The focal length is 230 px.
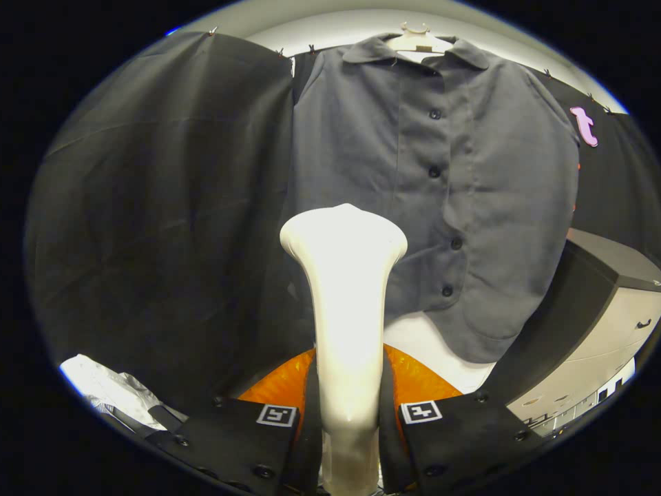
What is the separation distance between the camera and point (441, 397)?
0.07 meters

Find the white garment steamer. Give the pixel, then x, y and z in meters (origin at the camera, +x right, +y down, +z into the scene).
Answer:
[348, 303], at (0.009, 0.034, 0.117)

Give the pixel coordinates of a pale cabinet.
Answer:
(619, 311)

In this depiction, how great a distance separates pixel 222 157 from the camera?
2.248 ft

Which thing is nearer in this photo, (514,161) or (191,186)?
(514,161)

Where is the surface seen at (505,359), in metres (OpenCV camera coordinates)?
(0.336, 0.247, 0.285)

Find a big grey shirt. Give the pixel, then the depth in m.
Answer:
[454,178], 0.251 m

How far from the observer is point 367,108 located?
10.42 inches

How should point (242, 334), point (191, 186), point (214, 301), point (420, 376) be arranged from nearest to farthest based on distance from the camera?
point (420, 376)
point (191, 186)
point (214, 301)
point (242, 334)

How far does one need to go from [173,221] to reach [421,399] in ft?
2.43

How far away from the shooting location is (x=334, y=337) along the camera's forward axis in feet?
0.35

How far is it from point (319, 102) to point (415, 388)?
384 millimetres

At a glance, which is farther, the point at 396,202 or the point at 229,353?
the point at 229,353

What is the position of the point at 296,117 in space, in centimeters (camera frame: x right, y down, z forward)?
(-5.4, -21.7, 27.4)

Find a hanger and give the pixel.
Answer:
(418, 40)

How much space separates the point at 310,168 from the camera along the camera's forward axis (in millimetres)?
297

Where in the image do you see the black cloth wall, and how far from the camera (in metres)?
(164, 207), 0.530 metres

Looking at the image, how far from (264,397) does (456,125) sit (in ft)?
1.20

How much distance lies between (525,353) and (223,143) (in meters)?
1.08

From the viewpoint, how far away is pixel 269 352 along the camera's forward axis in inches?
40.38

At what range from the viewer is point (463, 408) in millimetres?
51

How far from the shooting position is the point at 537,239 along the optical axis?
8.51 inches
